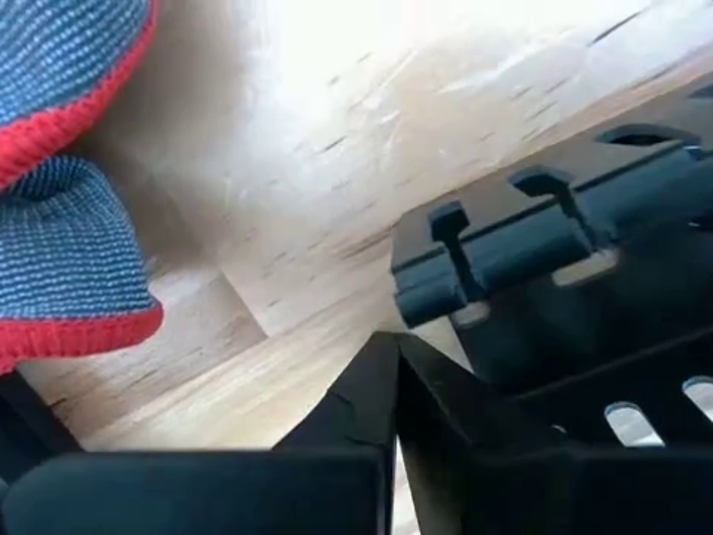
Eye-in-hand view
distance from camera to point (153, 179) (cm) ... 10
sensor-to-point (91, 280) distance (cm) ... 8
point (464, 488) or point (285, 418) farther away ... point (285, 418)
